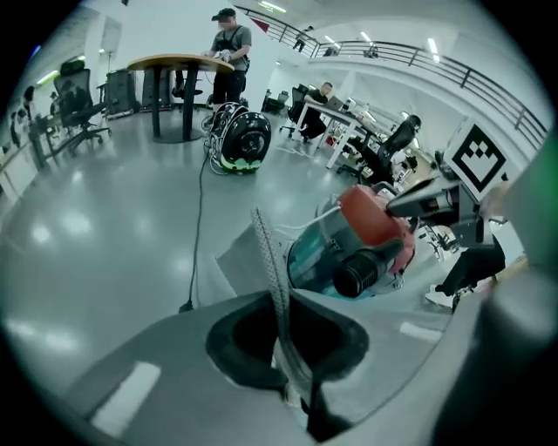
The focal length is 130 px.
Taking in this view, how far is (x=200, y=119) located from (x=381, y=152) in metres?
2.62

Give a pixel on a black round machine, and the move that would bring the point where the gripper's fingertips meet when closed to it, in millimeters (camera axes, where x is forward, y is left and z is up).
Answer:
(242, 140), offset (546, 219, 525)

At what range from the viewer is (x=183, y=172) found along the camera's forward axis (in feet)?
2.31

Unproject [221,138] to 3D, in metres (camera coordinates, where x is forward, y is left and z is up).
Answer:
(0.687, 0.365, 0.531)

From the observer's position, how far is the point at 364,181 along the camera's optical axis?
68.35 inches

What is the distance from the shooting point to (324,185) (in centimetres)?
121.9

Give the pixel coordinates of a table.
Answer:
[179, 65]

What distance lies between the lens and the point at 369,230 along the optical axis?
20.6 centimetres

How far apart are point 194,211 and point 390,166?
213.1 cm

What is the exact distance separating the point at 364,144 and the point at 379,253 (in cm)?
176.4

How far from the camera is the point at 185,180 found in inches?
26.15

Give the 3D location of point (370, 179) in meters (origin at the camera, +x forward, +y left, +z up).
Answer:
(1.945, -1.544, 0.775)

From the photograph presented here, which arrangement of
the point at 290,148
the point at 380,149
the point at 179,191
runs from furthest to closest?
1. the point at 290,148
2. the point at 380,149
3. the point at 179,191

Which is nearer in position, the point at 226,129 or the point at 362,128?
the point at 226,129

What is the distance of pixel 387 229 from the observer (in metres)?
0.18

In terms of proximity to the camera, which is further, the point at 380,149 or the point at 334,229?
the point at 380,149

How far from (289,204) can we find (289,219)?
136 mm

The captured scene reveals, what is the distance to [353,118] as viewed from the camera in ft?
3.92

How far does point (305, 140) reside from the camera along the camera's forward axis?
2478mm
